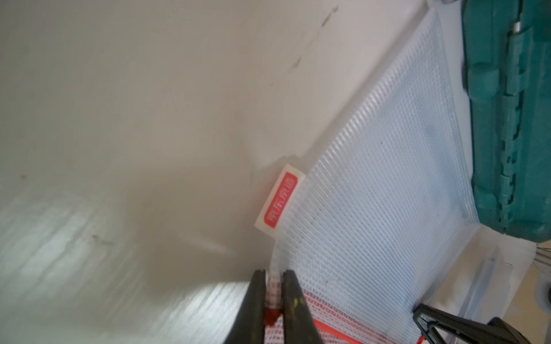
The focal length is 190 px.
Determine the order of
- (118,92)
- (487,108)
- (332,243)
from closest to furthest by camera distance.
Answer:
(118,92), (332,243), (487,108)

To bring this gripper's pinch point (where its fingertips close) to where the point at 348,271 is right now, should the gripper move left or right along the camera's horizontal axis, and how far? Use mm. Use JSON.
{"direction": "right", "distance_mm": 48}

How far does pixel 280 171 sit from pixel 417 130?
103 millimetres

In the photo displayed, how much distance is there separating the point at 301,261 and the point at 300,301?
0.119ft

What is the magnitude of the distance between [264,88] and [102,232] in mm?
74

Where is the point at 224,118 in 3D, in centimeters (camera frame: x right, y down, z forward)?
(-1.9, -1.9, 7.3)

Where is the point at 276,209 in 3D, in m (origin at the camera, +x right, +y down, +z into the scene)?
(0.001, 0.018, 0.094)

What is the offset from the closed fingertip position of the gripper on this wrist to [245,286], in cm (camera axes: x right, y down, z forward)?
(-1.5, 0.5, 0.3)

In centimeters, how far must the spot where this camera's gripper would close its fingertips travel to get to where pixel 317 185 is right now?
4.9

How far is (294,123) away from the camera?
0.087 m

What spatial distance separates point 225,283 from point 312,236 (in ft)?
0.164

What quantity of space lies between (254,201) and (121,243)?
0.050m

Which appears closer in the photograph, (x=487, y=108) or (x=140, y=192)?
(x=140, y=192)

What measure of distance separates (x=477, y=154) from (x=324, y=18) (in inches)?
7.72

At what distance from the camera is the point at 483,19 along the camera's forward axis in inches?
4.60

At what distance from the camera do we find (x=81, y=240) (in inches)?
2.43

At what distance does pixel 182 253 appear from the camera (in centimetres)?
7.9

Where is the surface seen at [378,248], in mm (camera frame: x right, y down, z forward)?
(73, 50, 134)

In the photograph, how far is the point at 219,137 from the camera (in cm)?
7.4

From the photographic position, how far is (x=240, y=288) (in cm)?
9.7

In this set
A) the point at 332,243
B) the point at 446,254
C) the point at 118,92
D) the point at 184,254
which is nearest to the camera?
the point at 118,92

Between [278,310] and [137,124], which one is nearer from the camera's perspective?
[137,124]

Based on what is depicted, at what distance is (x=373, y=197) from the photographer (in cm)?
11.9

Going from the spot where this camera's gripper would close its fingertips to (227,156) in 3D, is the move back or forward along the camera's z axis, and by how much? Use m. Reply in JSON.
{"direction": "back", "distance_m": 0.018}

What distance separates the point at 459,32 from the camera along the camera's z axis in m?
0.129

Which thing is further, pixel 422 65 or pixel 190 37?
pixel 422 65

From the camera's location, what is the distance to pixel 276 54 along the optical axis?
76 mm
